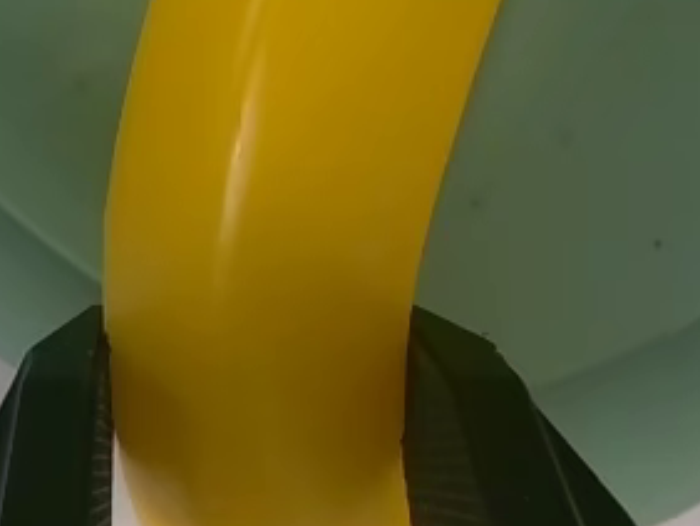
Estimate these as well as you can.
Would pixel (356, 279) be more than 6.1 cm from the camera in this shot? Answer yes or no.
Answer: Yes.
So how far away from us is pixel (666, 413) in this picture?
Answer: 16.7 cm.
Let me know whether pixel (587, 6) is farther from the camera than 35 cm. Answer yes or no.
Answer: No.
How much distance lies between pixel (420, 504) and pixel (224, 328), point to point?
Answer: 3.2 cm.
